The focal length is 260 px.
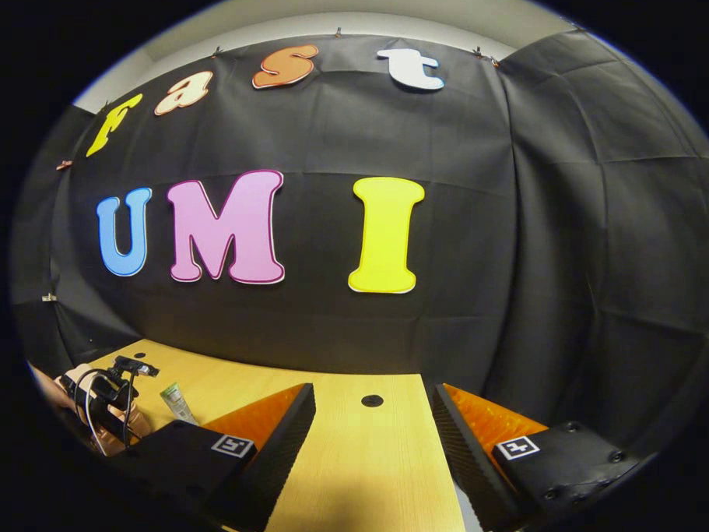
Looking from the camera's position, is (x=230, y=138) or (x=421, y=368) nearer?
(x=230, y=138)

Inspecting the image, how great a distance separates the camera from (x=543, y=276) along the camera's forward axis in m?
0.517

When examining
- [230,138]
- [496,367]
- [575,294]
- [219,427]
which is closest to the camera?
[219,427]

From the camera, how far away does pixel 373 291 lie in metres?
0.601

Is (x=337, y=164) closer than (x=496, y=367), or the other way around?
(x=337, y=164)

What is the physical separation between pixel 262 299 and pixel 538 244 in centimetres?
74.6

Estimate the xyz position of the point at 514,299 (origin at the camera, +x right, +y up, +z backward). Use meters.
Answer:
(0.463, -0.106, -0.608)

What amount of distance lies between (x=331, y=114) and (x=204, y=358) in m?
0.953

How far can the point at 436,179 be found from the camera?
0.572 metres

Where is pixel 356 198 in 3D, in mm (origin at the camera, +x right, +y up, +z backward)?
(2, 182, -570)

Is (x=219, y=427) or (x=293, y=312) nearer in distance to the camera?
(x=219, y=427)

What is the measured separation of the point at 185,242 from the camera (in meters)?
0.567

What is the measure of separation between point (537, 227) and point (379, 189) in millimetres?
441

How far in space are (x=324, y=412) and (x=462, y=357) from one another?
43.3 cm

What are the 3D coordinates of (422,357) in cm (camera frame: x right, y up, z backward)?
(19.0, -29.0, -63.7)

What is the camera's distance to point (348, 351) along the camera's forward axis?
633mm

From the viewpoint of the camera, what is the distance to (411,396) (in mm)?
529

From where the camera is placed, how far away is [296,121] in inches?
21.17

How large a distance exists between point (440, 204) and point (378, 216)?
162 mm

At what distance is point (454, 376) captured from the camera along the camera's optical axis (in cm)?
65.5

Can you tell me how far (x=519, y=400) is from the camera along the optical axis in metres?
0.527

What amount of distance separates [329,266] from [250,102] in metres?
0.590

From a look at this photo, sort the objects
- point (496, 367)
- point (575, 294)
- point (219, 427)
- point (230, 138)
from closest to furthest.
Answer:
point (219, 427), point (575, 294), point (230, 138), point (496, 367)
